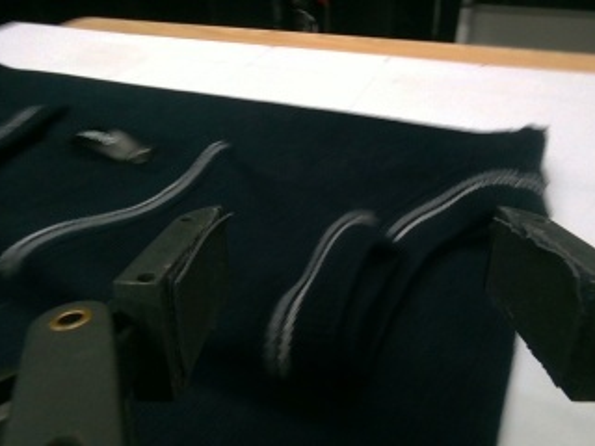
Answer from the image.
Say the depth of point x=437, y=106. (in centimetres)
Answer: 27.6 cm or so.
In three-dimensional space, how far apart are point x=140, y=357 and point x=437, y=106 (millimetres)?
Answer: They're about 261 mm apart.
